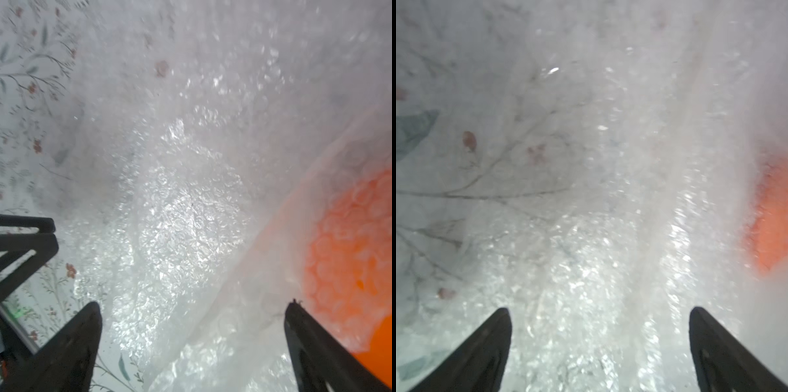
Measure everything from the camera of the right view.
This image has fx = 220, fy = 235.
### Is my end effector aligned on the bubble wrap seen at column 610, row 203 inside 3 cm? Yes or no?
Yes.

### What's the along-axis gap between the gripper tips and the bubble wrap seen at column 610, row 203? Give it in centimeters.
6.9

